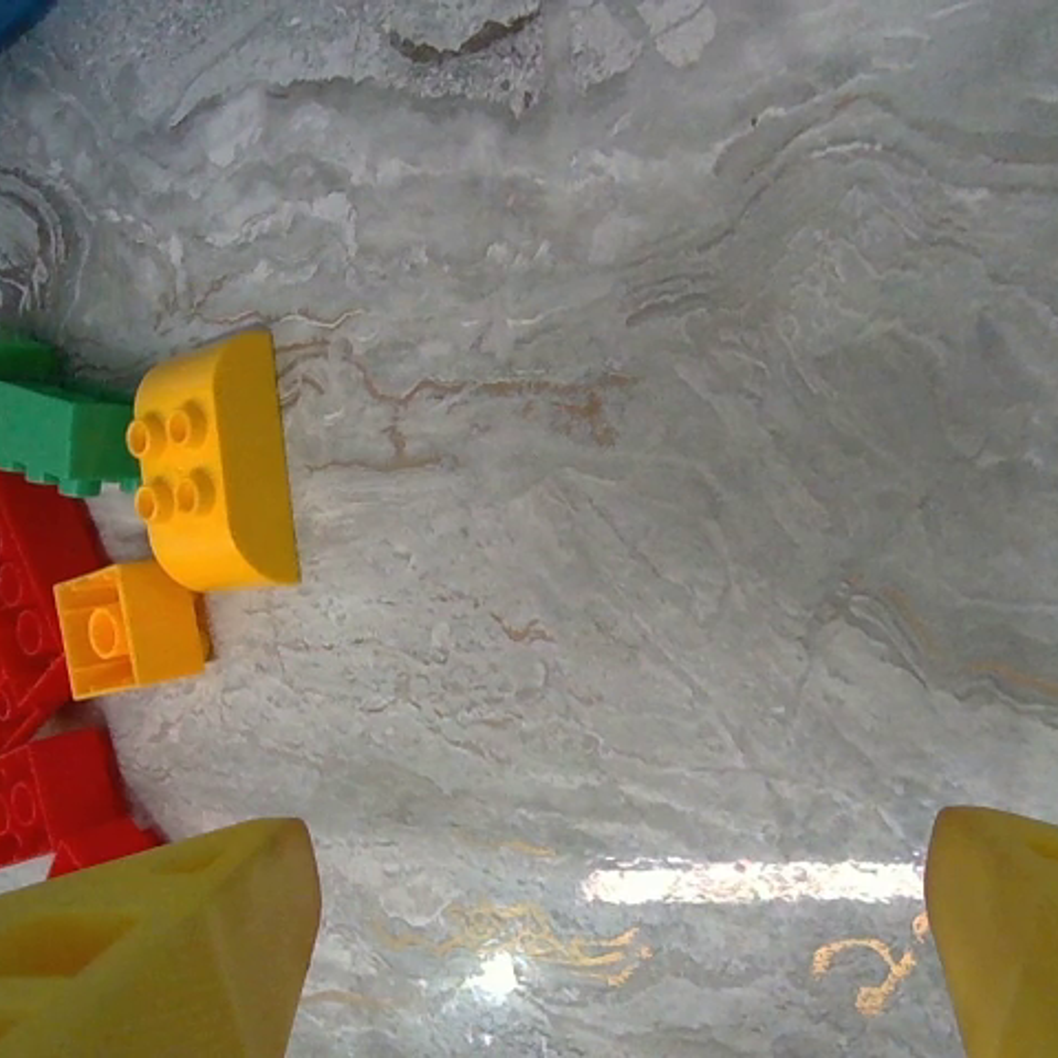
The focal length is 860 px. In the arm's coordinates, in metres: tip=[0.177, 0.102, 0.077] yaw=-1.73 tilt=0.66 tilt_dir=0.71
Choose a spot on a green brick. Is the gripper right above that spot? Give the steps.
Green brick: pixel (27, 422)
Going straight down, the gripper lands at: (817, 718)
Offset right in the image ≈ -0.191 m
Offset up in the image ≈ 0.061 m
Image right, in the arm's axes = (cos(yaw), sin(yaw)) = (cos(-1.73), sin(-1.73)) = (-0.159, -0.987)
Image up, in the arm's axes = (-sin(yaw), cos(yaw)) = (0.987, -0.159)
Move = offset right × image right + offset up × image up = -0.191 × (-0.159, -0.987) + 0.061 × (0.987, -0.159) = (0.091, 0.179) m
Target = tip + move = (0.177, 0.102) + (0.091, 0.179) = (0.268, 0.281) m
Distance to move = √(0.091² + 0.179²) = 0.201 m
Lined up (within 0.02 m)? 0.201 ≥ 0.02, so no
